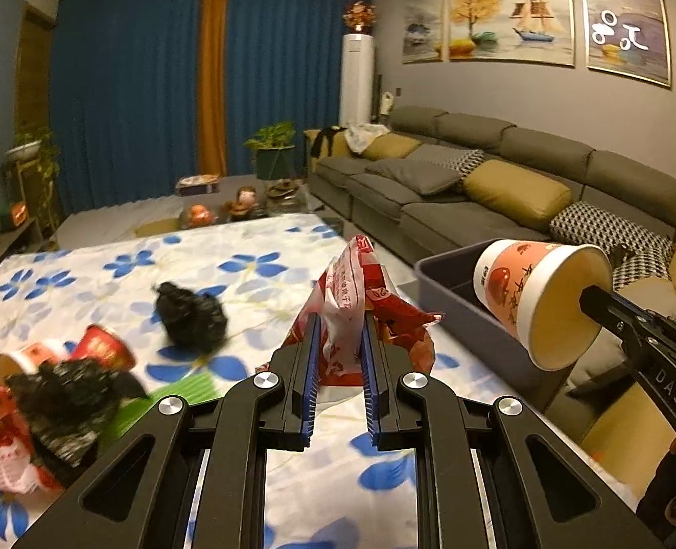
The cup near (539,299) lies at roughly 12.6 centimetres from the camera.
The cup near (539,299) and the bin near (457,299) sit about 20.3 centimetres from each other.
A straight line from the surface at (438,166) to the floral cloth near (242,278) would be 177.3 centimetres long.
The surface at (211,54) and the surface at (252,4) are 70.8 centimetres apart.
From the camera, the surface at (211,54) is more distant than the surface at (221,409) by 228.4 centimetres.
